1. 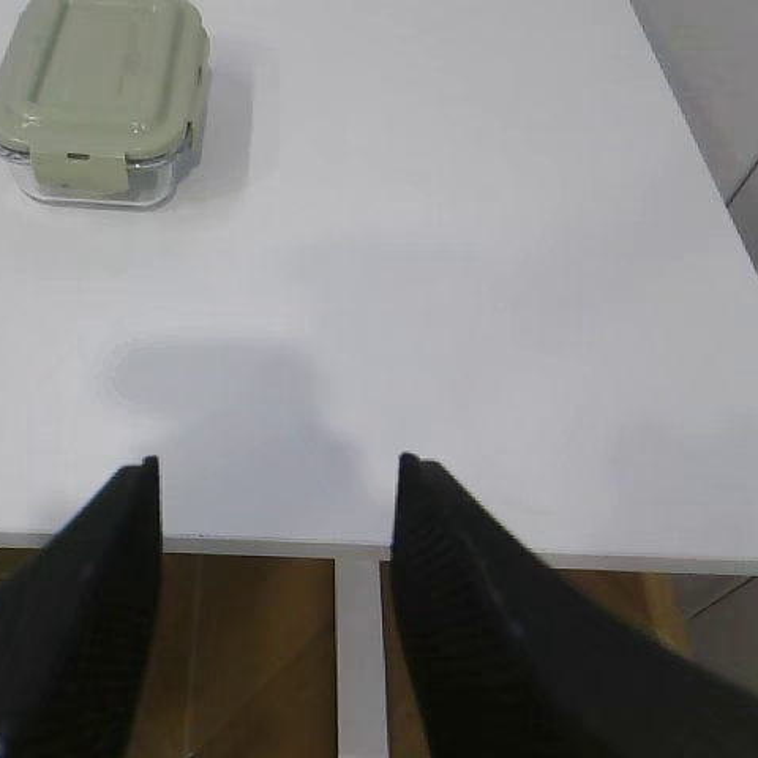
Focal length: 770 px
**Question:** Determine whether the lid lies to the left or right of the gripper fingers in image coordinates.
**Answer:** left

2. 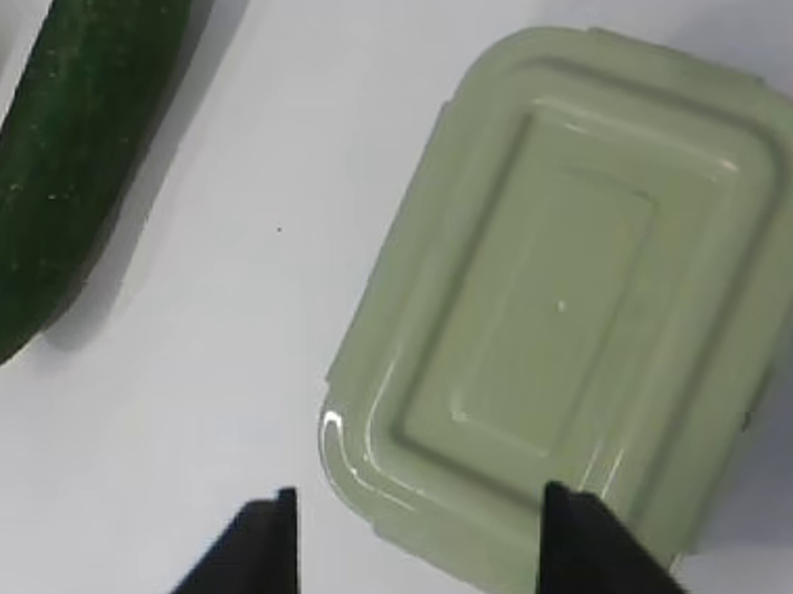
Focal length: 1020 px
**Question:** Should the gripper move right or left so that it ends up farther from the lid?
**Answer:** left

